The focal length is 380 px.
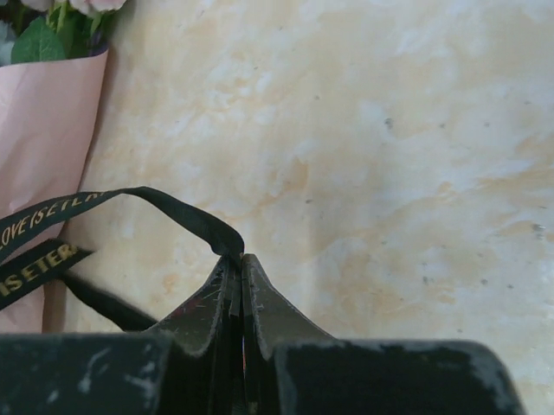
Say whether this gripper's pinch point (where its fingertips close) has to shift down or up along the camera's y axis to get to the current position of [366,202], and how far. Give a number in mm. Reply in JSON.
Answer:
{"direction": "up", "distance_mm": 24}

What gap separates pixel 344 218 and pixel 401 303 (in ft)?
0.172

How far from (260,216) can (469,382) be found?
0.198 meters

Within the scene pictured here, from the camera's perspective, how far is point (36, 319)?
0.264 m

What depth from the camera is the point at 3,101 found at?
0.215 metres

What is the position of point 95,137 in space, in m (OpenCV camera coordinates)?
(-0.147, -0.056, 0.293)

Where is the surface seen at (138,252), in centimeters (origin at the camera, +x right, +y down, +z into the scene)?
(-10.0, 3.3, 26.3)

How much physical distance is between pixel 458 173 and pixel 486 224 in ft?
0.090

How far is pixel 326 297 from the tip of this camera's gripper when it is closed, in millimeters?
78

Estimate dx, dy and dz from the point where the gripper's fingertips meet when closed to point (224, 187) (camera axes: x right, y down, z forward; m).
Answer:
(-0.019, -0.035, 0.092)

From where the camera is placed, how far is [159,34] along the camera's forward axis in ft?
0.901

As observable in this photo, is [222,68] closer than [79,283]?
Yes

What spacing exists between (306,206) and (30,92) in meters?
0.191

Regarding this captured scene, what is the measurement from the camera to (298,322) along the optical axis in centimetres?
8.3

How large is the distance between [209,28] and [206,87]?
1.70 inches

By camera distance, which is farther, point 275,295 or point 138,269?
point 138,269

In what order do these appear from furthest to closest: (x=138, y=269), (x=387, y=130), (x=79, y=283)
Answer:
(x=79, y=283), (x=138, y=269), (x=387, y=130)

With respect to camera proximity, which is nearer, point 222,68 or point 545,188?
point 545,188

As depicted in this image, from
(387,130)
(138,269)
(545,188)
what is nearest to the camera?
(545,188)

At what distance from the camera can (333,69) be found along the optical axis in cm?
21.9

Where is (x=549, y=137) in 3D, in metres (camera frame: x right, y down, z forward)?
(0.122, -0.032, 0.176)

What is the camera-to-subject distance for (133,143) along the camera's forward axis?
27.5 cm

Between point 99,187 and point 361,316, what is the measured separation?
0.216 meters

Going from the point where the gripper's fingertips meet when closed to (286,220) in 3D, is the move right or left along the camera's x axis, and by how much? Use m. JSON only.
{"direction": "right", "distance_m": 0.020}

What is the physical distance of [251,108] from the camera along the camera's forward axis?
238 millimetres

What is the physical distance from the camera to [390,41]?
0.682 ft

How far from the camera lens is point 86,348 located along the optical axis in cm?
3.2
